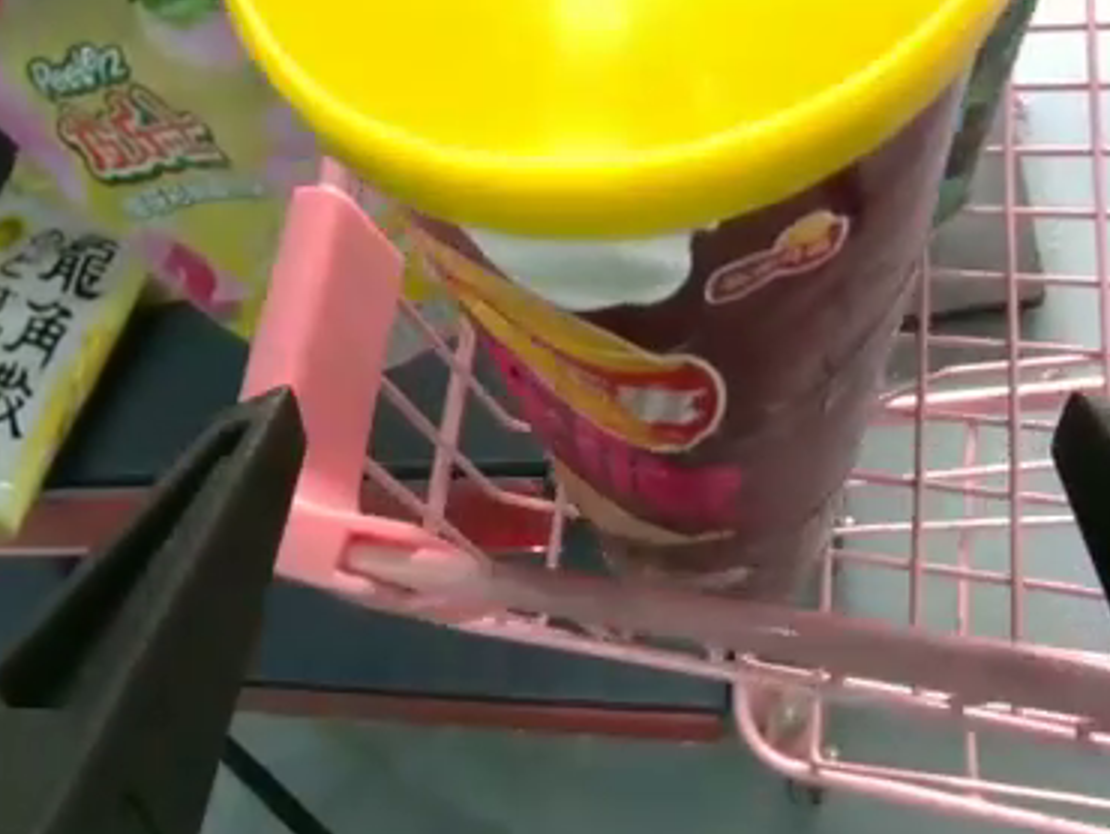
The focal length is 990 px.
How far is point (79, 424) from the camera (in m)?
0.485
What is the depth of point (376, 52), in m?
0.076
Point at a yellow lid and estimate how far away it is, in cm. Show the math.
Position in the image: (580, 76)
Edge pixels: (271, 76), (955, 76)
Apparent size = 955 - 271 = 684 px
Actual size ≈ 5.2 cm
Distance from the camera = focal length * actual size / apparent size = 990 * 5.2 / 684 = 7.5 cm
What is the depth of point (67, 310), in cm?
47.8
